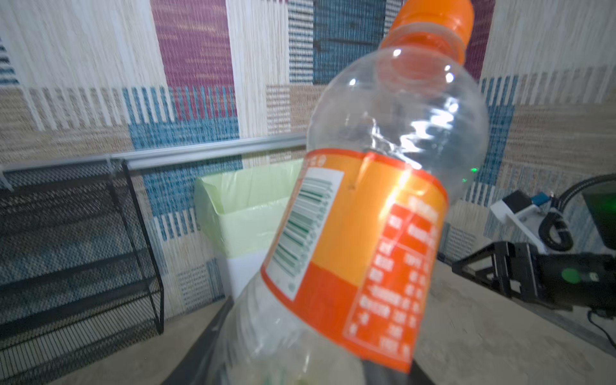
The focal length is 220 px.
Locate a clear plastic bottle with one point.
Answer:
(373, 213)

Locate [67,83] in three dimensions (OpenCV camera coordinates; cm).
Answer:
(-37.8, -15.9, 35.6)

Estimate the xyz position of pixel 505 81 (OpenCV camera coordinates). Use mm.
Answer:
(496, -232, 507)

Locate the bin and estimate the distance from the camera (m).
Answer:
(240,213), 0.320 m

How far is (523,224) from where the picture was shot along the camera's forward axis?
0.31 m

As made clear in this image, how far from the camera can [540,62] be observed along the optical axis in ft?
1.49

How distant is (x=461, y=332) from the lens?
1.535 feet

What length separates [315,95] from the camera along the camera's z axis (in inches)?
23.18

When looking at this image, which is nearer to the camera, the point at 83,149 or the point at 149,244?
the point at 83,149

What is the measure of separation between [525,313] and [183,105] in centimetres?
88.5

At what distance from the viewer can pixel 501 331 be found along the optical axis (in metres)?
0.47

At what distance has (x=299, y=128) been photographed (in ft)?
1.95

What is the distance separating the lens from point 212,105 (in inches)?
18.61

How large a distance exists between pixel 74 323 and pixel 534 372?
896 millimetres

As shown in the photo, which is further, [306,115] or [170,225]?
[306,115]

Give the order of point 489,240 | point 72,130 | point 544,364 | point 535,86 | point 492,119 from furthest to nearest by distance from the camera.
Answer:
point 489,240 > point 492,119 > point 535,86 > point 544,364 > point 72,130

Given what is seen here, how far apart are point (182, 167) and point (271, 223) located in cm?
26.8

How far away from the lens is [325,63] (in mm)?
574

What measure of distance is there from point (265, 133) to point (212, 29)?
0.735 feet
